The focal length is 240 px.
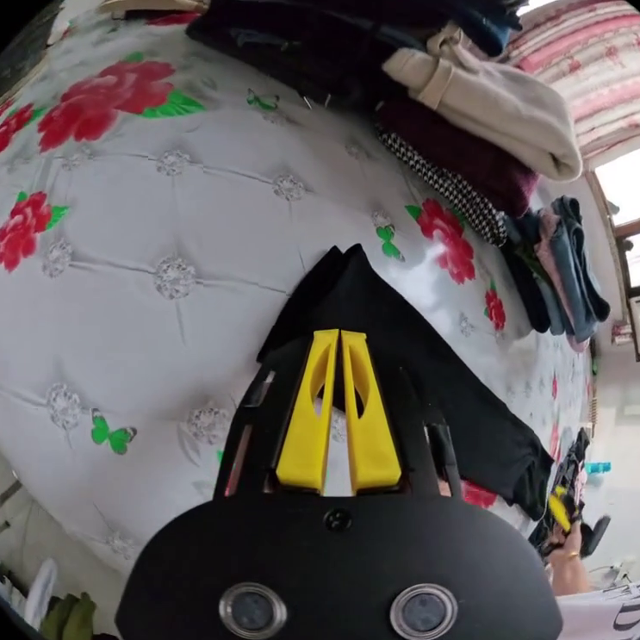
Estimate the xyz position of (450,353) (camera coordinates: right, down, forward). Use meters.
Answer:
(0.187, 0.047, 0.316)

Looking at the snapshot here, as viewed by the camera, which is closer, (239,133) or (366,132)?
(239,133)

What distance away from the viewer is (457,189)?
37.5cm

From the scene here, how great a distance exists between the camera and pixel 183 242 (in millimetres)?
203

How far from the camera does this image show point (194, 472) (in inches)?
6.63

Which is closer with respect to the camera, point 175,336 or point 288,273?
point 175,336

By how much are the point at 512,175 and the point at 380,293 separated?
0.28 meters

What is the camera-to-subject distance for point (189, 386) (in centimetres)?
18.5

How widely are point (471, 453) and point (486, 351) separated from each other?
0.18m

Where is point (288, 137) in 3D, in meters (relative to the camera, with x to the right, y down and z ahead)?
(-0.046, -0.244, 0.274)

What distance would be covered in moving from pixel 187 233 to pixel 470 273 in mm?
443

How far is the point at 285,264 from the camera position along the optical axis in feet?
0.79

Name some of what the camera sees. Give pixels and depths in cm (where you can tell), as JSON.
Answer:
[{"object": "black pants", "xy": [410, 360]}, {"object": "flowered white bed cover", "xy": [143, 257], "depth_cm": 18.5}]

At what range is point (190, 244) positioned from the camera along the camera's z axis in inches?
8.10

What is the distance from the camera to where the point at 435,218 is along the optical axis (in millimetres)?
373

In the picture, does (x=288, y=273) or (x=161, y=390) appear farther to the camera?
(x=288, y=273)

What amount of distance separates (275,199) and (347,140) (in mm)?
184

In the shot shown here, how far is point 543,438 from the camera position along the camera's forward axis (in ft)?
1.60
